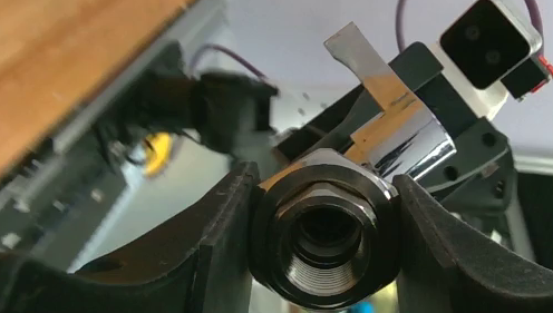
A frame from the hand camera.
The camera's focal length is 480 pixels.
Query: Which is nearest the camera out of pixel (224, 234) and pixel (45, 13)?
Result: pixel (224, 234)
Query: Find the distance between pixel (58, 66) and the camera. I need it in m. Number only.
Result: 0.425
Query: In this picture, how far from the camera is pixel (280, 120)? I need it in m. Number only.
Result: 0.534
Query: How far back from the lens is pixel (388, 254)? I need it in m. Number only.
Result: 0.119
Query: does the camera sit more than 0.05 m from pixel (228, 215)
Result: yes
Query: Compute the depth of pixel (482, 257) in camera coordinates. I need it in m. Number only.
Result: 0.077
